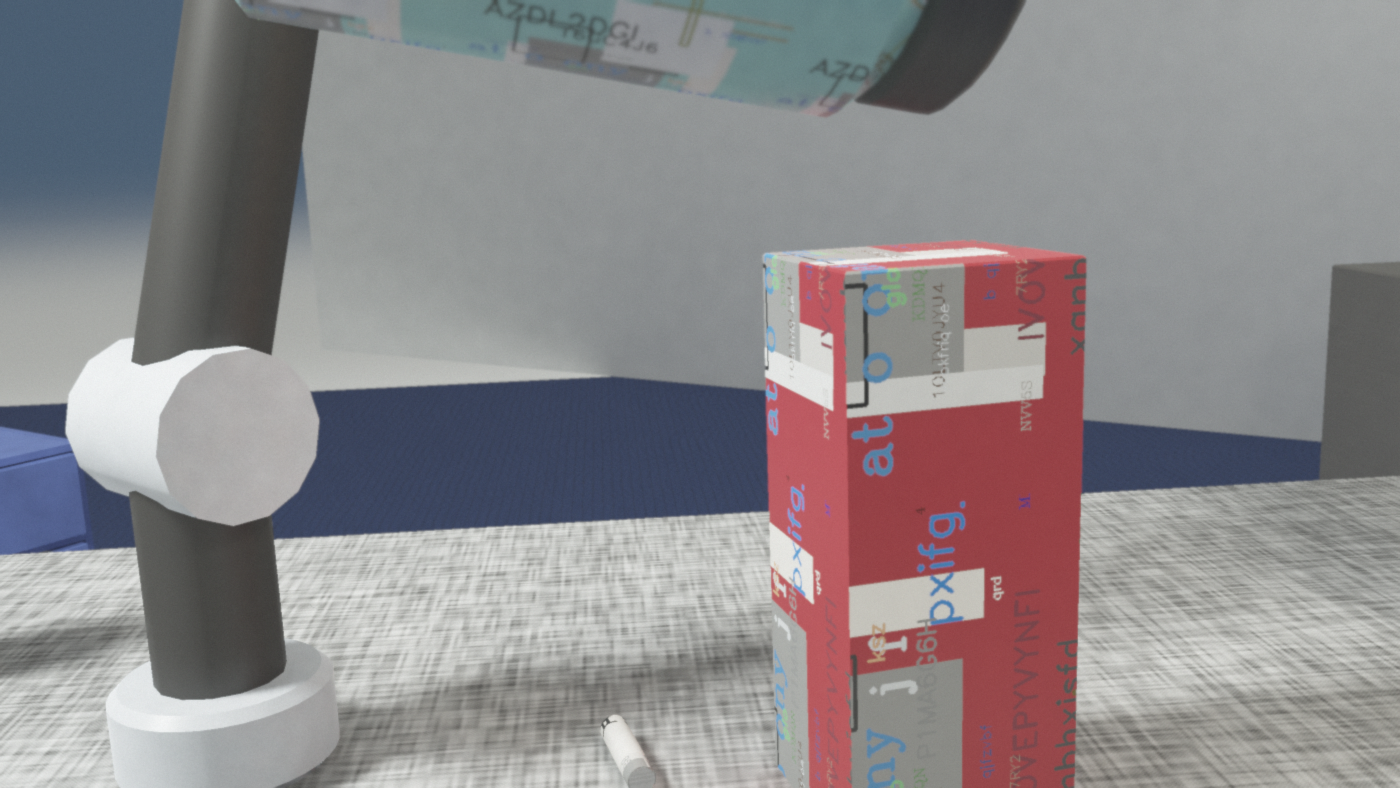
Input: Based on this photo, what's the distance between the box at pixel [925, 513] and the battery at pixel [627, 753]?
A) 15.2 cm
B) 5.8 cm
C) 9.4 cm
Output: A)
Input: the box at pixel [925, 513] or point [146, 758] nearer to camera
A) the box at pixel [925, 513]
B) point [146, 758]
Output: A)
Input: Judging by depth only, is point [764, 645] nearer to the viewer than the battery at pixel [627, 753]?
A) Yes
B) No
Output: B)
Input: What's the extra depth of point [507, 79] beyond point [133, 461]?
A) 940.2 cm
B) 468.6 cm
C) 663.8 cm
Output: B)
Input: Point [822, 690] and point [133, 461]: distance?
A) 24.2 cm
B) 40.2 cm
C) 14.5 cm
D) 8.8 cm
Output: A)
